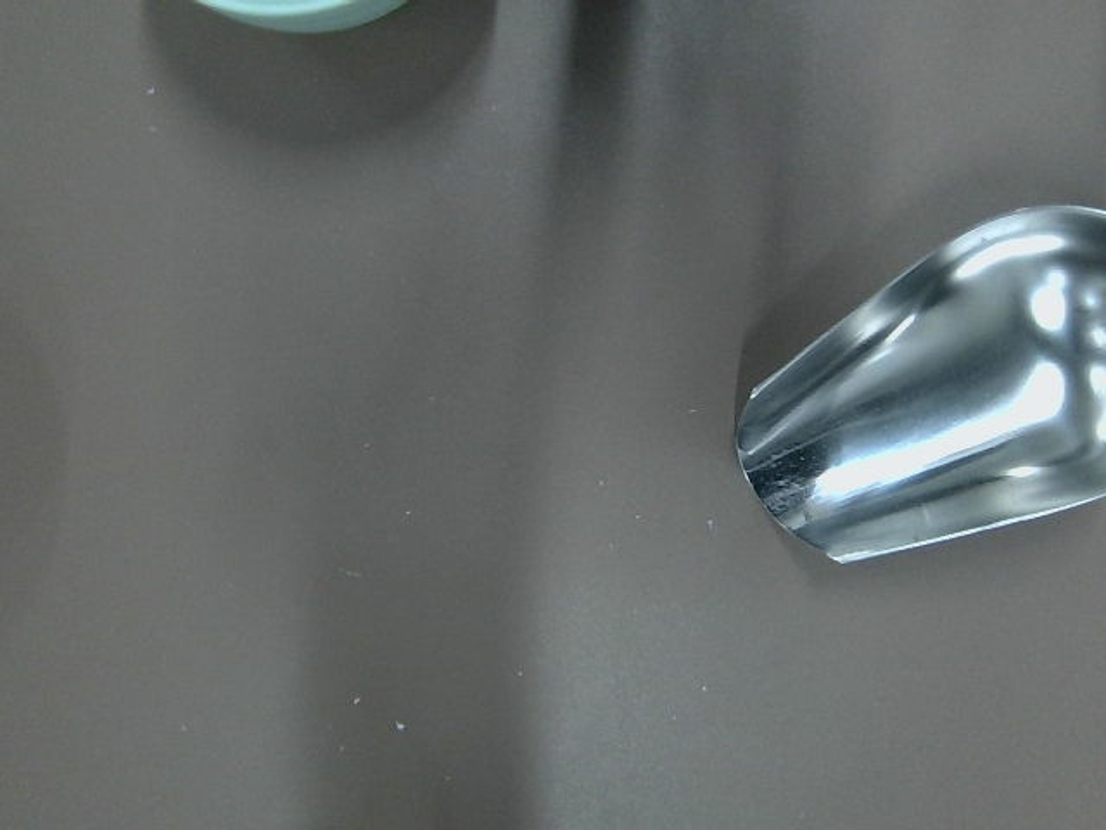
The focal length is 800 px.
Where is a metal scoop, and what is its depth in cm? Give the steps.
Position in the image: (942, 415)
Opposite edges: (906, 272), (970, 531)
Size in the image = √((970 - 906)² + (531 - 272)²) = 267 px
Real size ≈ 9.5 cm
Depth = focal length × real size / size in the image = 800 × 9.5 / 267 = 28.5 cm
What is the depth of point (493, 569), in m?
0.306
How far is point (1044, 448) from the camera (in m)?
0.274
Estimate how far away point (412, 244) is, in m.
0.301
